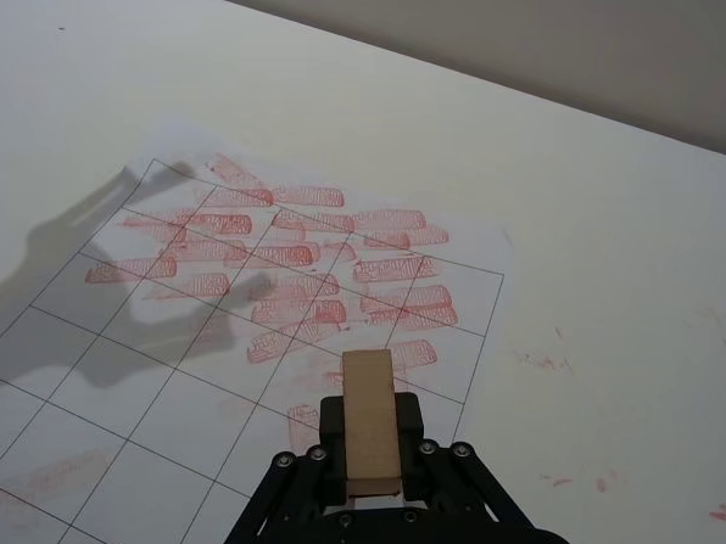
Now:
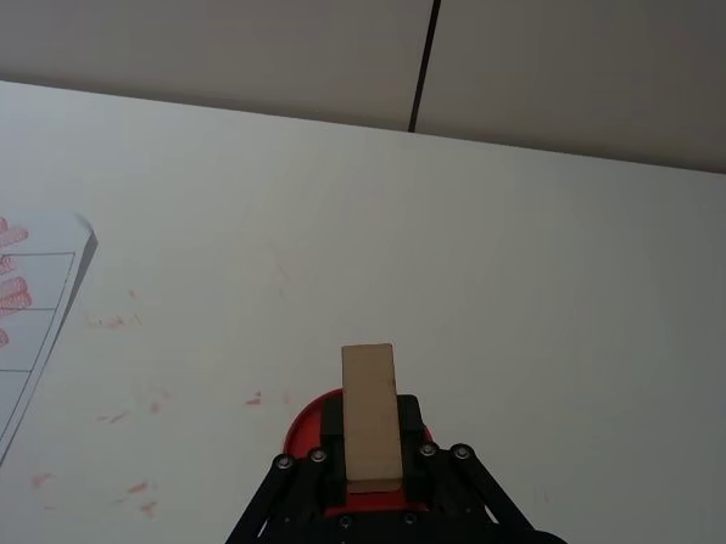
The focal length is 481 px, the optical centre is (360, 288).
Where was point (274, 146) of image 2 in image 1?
[709, 191]
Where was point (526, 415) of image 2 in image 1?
out of view
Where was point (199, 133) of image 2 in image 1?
[617, 155]
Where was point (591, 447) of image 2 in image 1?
out of view
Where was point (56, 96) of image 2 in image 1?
[459, 80]
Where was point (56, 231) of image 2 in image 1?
[478, 241]
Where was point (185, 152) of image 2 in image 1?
[605, 176]
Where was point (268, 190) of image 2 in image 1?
[708, 247]
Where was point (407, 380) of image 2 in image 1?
out of view
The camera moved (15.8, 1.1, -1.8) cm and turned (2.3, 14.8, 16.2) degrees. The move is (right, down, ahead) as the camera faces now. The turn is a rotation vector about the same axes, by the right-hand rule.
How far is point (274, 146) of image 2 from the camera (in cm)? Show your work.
Same point in image 1: (709, 191)
Lens distortion: small
Without the rotation = (709, 191) rotated by (-2.3, -14.8, -16.2) degrees = (514, 157)
Disparity in x = 514 - 274 = 240 px
Pixels from centre = 514 - 360 = 154 px
Depth = (focal length × move right - pixels from centre × move ahead) / disparity = (481 × 15.8 - 154 × (-1.8)) / 240 = (7599.8 - (-277.2)) / 240 = 7877 / 240 = 32.8 cm
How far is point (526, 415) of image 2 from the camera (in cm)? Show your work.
Same point in image 1: out of view, so can't triangulate
Depth by eye ≈ 23.4 cm
